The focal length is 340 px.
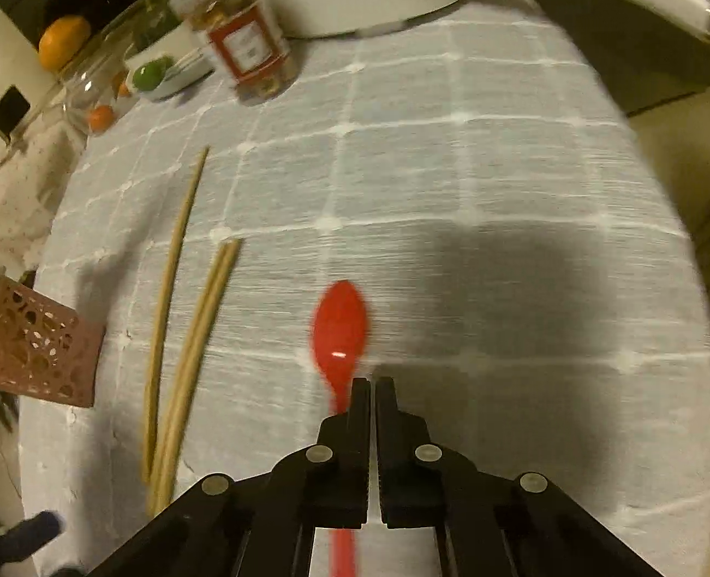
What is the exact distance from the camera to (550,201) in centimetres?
14.1

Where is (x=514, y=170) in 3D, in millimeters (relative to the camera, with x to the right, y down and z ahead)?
(81, -62, 152)

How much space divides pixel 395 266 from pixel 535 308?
0.214ft

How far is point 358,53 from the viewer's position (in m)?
0.222

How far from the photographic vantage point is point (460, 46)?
0.647 feet

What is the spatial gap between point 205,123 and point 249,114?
0.157 ft

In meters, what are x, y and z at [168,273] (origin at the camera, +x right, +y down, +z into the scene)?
(-0.119, -0.010, 0.190)

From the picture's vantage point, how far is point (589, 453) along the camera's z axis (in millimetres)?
98

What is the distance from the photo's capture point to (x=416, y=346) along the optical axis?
0.449 feet

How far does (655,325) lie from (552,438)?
72mm

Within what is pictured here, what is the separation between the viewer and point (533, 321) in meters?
0.126

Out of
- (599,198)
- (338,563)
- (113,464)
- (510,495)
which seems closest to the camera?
(510,495)

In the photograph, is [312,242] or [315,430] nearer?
[315,430]

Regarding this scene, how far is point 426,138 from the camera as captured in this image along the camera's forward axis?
17.4cm

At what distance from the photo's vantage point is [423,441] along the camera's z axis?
8.3 centimetres

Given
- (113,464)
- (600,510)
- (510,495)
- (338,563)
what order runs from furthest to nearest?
(113,464) → (338,563) → (600,510) → (510,495)

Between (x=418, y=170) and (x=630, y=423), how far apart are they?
0.160 metres

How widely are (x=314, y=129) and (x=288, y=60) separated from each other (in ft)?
0.273

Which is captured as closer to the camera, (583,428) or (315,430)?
(583,428)

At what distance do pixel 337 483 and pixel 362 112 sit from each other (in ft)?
0.661

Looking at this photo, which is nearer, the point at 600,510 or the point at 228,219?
the point at 600,510

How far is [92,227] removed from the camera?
24.8cm

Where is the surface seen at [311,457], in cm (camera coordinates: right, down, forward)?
(-1.1, 4.1, 7.5)
